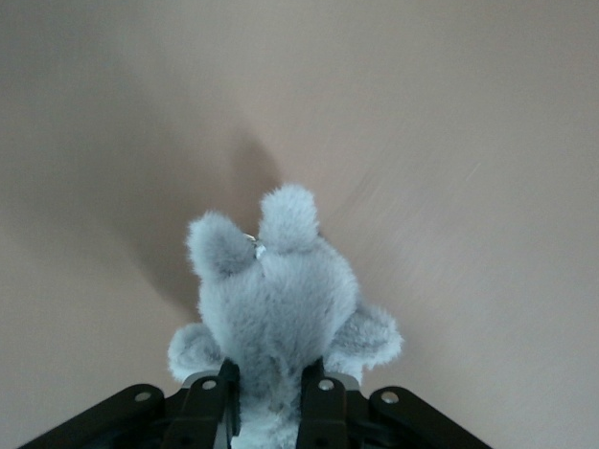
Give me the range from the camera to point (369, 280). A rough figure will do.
Approx. 19 cm.
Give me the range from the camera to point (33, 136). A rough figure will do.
Approx. 16 cm.
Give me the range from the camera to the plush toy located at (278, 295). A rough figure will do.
Approx. 12 cm.
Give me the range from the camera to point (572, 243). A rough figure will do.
Approx. 20 cm.
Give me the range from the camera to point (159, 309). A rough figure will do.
Approx. 19 cm.
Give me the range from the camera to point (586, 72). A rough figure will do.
Approx. 17 cm.
